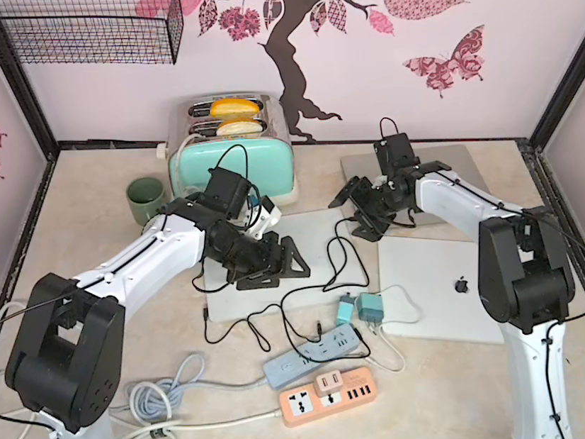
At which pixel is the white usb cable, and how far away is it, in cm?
(421, 315), 92.5 cm
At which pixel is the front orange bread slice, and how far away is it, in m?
(227, 128), 0.996 m
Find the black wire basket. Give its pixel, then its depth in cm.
(126, 6), 95.2 cm
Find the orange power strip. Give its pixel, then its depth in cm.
(299, 406), 82.5 cm
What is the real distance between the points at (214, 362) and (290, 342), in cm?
13.9
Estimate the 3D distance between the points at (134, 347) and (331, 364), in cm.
35.3
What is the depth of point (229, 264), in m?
0.77
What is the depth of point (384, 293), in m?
0.96
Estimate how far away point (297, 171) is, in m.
1.19
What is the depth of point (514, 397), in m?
0.66
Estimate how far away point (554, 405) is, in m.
0.63
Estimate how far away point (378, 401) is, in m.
0.85
